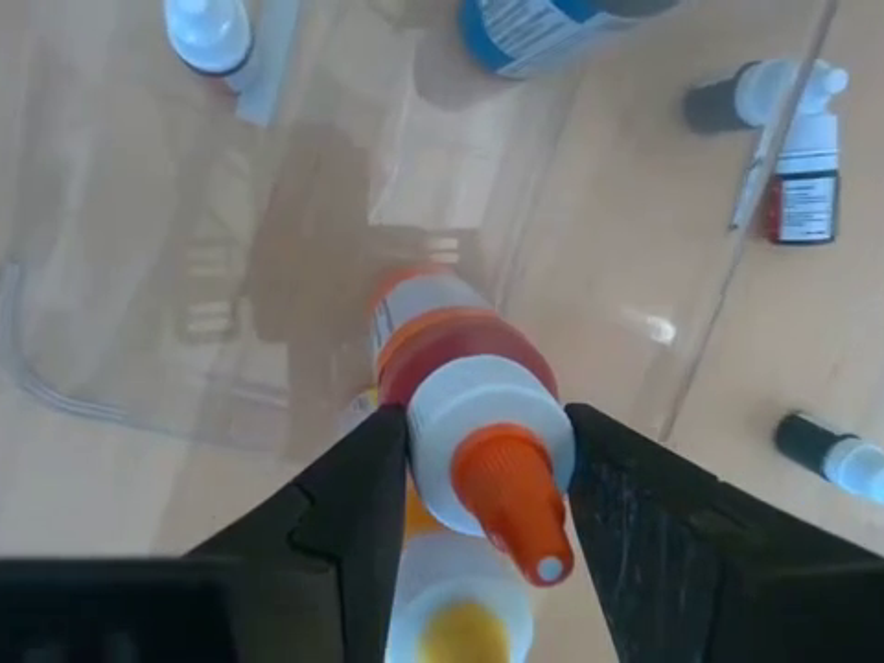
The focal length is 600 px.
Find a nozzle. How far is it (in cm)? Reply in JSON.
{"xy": [501, 468], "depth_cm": 8.4}
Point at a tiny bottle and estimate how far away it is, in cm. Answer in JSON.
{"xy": [210, 35], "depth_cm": 12.6}
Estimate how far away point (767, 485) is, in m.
0.232
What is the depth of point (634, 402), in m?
0.214
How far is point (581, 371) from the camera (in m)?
0.208
